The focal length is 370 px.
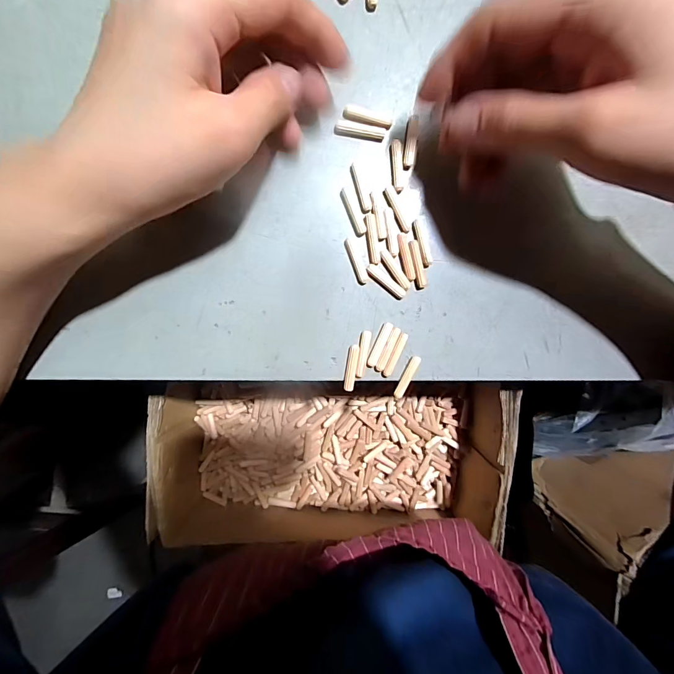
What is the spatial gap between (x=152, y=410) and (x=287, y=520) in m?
0.171

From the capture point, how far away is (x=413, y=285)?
23.4cm

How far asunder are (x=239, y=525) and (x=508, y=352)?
0.298 meters

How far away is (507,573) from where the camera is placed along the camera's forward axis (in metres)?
0.238

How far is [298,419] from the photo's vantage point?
1.152 ft

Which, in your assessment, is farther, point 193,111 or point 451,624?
point 451,624

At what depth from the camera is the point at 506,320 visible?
0.789 ft

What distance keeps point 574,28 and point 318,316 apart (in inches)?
6.81

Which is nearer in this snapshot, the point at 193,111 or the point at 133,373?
the point at 193,111

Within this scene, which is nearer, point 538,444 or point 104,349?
point 104,349

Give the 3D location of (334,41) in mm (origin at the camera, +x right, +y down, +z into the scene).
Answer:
(-1, -146, 181)

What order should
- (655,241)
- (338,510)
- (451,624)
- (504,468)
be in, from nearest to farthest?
(451,624) → (655,241) → (504,468) → (338,510)

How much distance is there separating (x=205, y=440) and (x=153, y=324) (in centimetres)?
19.6

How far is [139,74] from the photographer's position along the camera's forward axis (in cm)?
13.3

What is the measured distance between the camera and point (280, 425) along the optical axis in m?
0.355

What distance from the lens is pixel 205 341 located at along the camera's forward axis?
22.7 centimetres

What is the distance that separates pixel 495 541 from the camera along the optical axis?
307 millimetres

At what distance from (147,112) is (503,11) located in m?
0.148

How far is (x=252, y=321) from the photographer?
22.8cm

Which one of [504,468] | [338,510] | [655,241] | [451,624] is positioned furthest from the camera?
[338,510]

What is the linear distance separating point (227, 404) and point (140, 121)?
27.6 centimetres

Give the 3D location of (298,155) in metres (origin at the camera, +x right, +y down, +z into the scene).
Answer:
(-0.023, -0.110, 0.221)

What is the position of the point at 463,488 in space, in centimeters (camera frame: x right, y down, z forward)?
(13.1, 15.6, 37.6)
